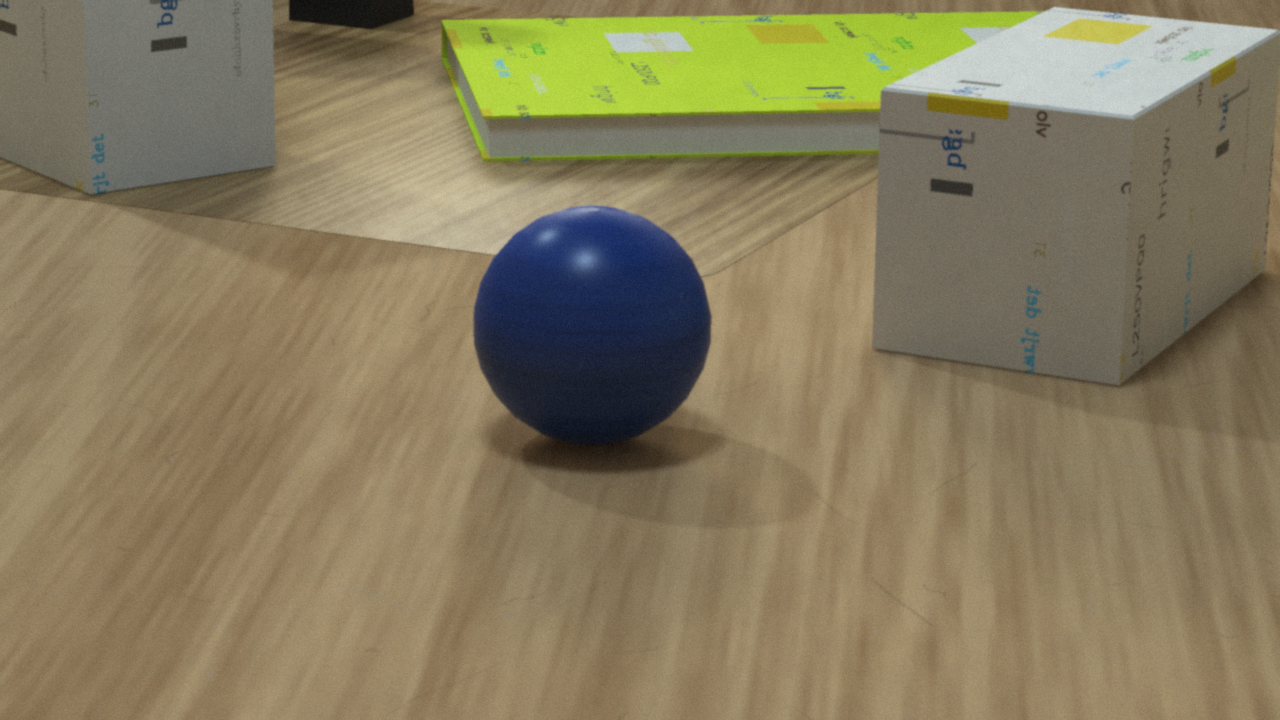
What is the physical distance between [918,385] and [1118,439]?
0.062 m

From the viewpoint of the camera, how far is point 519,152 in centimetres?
107.4

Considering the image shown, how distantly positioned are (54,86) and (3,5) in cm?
3.8

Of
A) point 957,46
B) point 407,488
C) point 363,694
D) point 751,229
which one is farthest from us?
point 957,46

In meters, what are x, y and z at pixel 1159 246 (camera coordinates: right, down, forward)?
(0.134, -0.029, 0.860)

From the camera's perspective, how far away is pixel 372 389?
83.7 cm

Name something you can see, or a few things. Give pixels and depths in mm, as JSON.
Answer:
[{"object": "ball", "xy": [592, 325], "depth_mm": 764}, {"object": "book", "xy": [692, 81], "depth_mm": 1122}]

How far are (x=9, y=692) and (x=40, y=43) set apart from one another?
42.2cm

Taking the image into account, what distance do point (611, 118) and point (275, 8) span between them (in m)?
0.282

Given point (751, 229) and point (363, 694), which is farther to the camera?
point (751, 229)

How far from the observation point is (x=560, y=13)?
1.314 metres

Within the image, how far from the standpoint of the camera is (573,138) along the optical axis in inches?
42.34

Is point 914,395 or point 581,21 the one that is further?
point 581,21

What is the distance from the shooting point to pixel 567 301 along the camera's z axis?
2.511ft

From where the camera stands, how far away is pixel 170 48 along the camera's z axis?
1.026 meters

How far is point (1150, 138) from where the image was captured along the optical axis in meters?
0.840

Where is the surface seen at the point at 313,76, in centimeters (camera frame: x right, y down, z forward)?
(-11.7, -10.2, 119.4)

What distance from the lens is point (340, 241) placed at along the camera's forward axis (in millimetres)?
975
